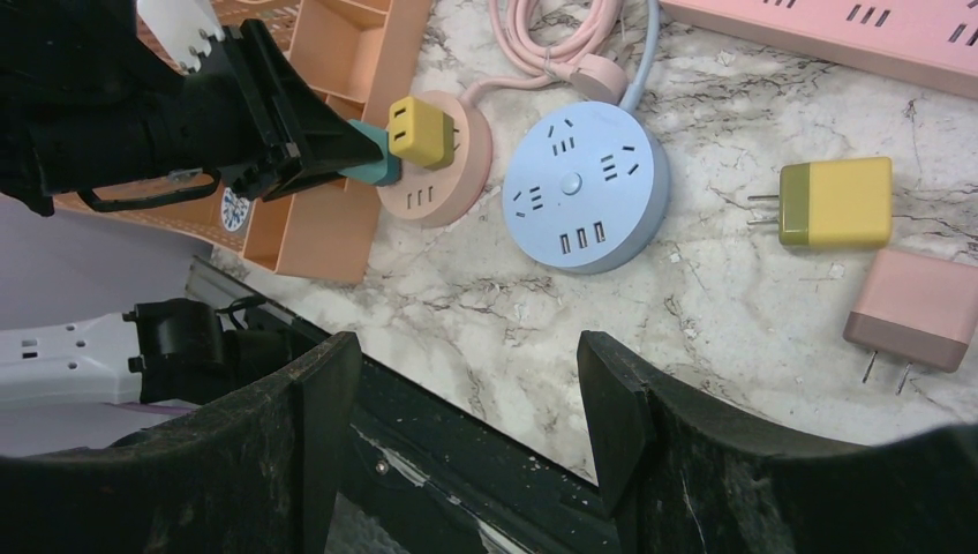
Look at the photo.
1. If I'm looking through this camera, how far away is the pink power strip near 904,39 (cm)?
22.2cm.
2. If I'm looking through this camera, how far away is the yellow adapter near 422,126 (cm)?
35.7cm.
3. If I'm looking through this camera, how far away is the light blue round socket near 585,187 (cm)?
31.2cm.
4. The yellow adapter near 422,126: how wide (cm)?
4.9cm.
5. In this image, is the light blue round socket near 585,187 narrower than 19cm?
Yes.
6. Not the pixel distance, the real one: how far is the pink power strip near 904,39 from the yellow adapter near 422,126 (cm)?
27.1cm.
